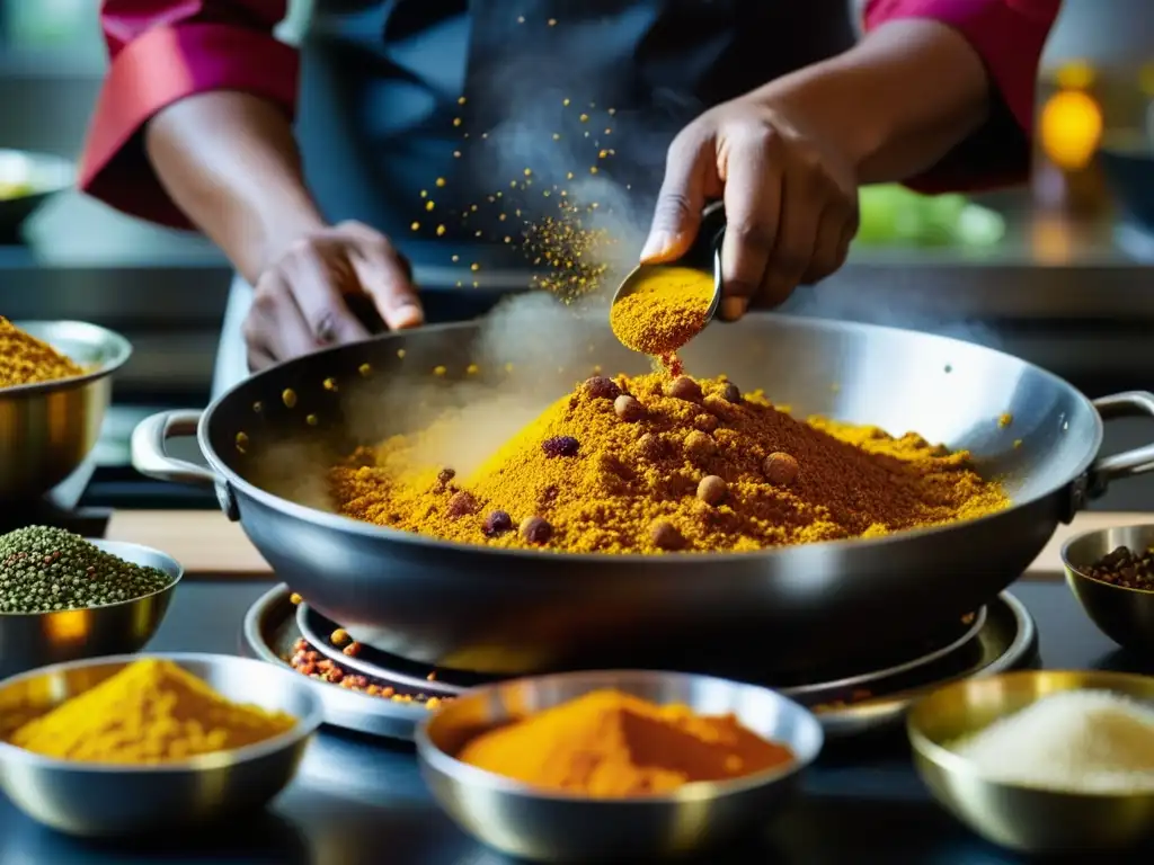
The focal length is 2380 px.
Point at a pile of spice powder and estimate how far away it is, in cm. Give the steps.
Pixel: (667, 475)
Edges: (330, 480), (995, 484)
Apparent span = √((995 - 330)² + (484 - 480)²) = 665 px
Physical span ≈ 29.3 cm
Distance = focal length · physical span / apparent span = 2380 · 29.3 / 665 = 104.9 cm
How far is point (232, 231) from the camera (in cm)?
149.9
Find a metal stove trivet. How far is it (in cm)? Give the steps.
Pixel: (826, 694)
Edges: (243, 649), (1028, 660)
Apparent span = √((1028 - 243)² + (660 - 649)²) = 785 px
Physical span ≈ 32.8 cm
Distance = focal length · physical span / apparent span = 2380 · 32.8 / 785 = 99.4 cm
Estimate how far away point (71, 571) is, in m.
1.038
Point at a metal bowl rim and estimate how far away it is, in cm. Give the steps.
Pixel: (597, 558)
Edges: (224, 481), (1097, 453)
Apparent span = √((1097 - 224)² + (481 - 453)²) = 873 px
Physical span ≈ 33.7 cm
Distance = focal length · physical span / apparent span = 2380 · 33.7 / 873 = 91.9 cm
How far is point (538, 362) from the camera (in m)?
1.256
